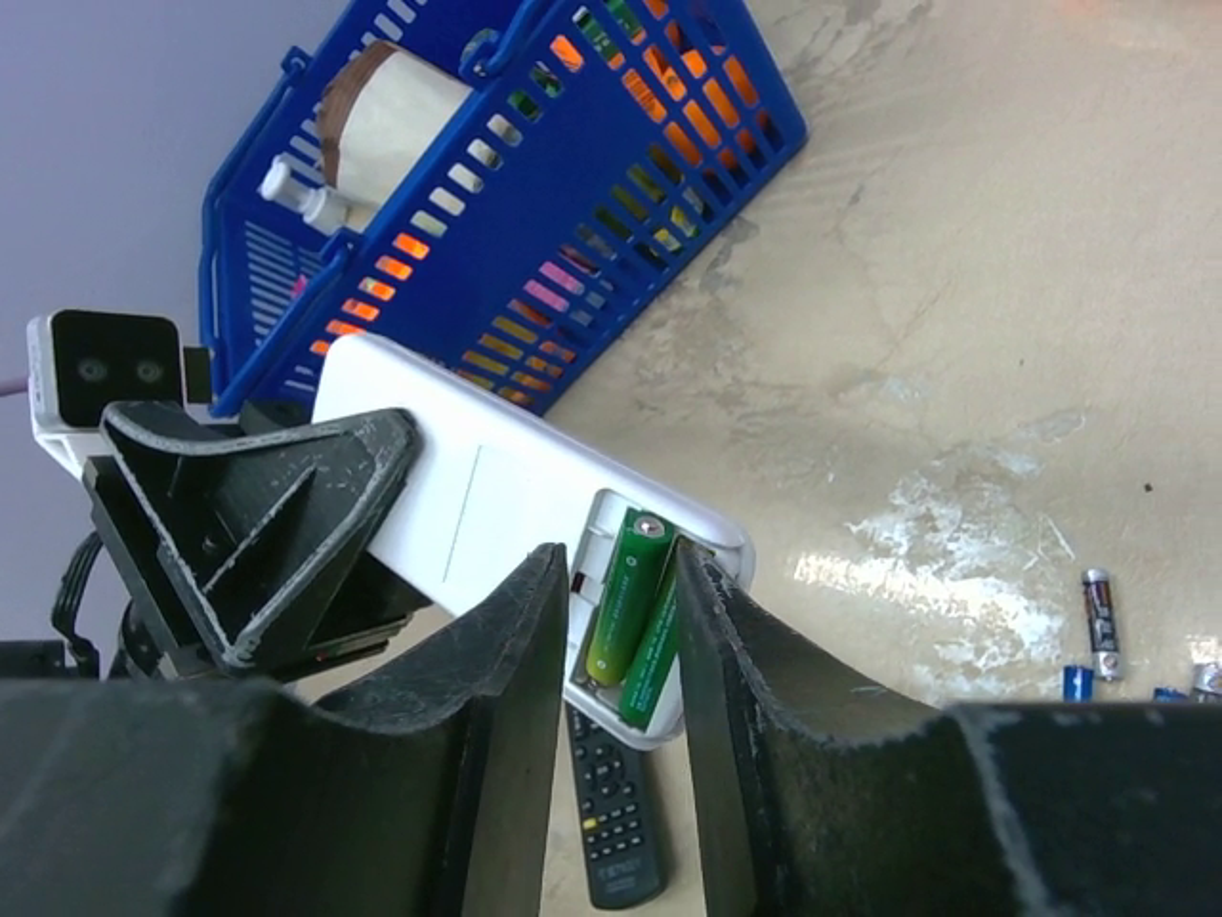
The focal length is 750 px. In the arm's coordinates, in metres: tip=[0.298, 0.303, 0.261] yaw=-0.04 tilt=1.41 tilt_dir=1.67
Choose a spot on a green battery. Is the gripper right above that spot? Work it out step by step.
Green battery: pixel (631, 608)
Going straight down, the gripper lands at: (619, 560)
Error right in the image ≈ -0.003 m
Error up in the image ≈ -0.007 m
Image right, in the arm's axes = (cos(yaw), sin(yaw)) = (cos(-0.04), sin(-0.04)) = (0.999, -0.040)
Image up, in the arm's axes = (-sin(yaw), cos(yaw)) = (0.040, 0.999)
Move = error right · image right + error up · image up = -0.003 · (0.999, -0.040) + (-0.007) · (0.040, 0.999) = (-0.003, -0.007) m
Target = tip + move = (0.298, 0.303) + (-0.003, -0.007) = (0.295, 0.296) m
Length of the move = √((-0.003)² + (-0.007)²) = 0.008 m
Lined up (within 0.02 m)? 0.008 < 0.02, so yes
